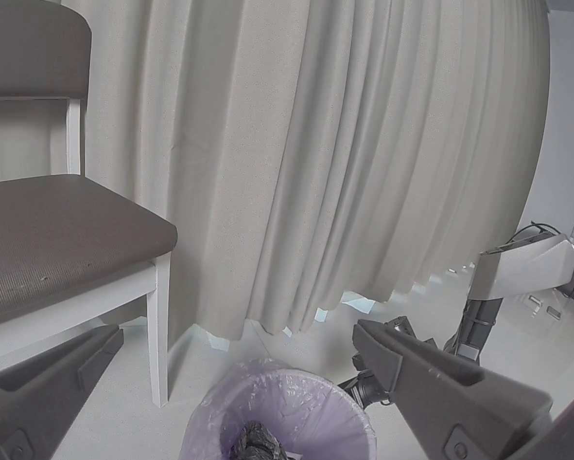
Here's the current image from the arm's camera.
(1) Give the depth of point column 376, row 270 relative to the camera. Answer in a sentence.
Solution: I'd estimate 99.6 cm.
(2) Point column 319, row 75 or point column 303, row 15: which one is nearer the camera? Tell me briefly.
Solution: Point column 303, row 15, I think.
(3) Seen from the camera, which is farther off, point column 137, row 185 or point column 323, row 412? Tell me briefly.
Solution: Farther: point column 137, row 185
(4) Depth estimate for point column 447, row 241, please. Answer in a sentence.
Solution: That's 127.8 cm.
